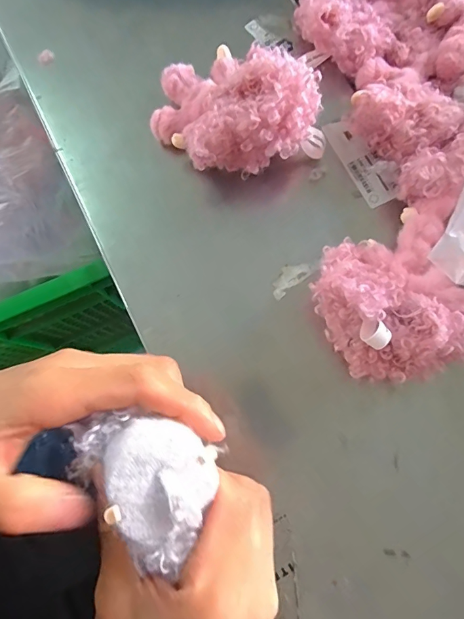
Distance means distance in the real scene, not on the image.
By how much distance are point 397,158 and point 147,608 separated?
311mm

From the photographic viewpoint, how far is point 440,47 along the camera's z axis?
31.3 centimetres

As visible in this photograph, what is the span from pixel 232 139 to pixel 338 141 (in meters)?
0.10

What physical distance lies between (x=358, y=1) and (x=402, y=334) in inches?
10.78

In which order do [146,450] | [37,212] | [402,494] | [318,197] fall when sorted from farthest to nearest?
[37,212] → [318,197] → [402,494] → [146,450]

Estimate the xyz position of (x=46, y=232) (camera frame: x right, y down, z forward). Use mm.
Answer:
(-167, -70, 371)

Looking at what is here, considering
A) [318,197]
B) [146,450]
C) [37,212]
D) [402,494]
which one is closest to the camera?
[146,450]

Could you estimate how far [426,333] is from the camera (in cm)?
24.9

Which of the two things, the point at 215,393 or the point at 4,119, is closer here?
the point at 215,393

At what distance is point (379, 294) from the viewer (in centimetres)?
24.0

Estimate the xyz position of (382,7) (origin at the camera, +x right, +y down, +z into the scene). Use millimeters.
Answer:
(121, -243, 331)

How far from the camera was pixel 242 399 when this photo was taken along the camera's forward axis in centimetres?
29.7

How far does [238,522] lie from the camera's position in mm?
180

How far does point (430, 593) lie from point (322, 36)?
0.40 meters

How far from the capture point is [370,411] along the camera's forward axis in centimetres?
28.2

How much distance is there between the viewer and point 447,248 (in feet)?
0.76

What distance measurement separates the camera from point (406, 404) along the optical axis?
11.00 inches

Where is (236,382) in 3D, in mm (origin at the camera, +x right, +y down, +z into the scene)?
(3, 53, 299)

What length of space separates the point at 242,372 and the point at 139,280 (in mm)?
103

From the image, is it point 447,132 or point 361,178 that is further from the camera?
point 361,178

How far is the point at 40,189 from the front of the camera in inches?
14.31

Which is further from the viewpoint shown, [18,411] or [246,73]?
[246,73]

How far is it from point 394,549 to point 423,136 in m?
0.28
